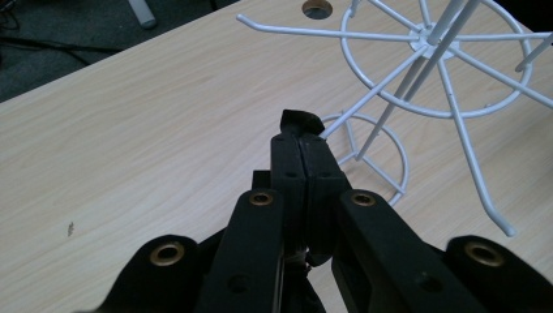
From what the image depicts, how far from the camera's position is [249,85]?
391 millimetres

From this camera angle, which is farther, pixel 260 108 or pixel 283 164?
pixel 260 108

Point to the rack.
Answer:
[431,44]

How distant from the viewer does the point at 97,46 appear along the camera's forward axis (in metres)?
1.26

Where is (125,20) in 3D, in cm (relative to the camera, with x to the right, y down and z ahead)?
(-71.0, -64.3, 132.2)

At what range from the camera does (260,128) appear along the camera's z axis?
1.196 feet

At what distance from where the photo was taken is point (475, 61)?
0.15 metres

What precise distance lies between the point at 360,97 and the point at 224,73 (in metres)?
0.19

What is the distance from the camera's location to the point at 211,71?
15.81 inches

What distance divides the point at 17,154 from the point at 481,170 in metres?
0.58

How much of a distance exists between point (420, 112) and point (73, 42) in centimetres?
158.3

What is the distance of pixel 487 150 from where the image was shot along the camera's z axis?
0.36 metres

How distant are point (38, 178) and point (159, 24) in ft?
3.93

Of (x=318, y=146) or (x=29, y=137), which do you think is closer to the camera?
(x=318, y=146)

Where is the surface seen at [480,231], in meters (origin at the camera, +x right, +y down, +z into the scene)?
(0.227, 0.083, 0.313)

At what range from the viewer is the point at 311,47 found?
41.8 cm

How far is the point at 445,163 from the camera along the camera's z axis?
0.34 m

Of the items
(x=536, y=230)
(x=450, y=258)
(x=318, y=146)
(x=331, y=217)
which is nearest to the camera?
(x=450, y=258)
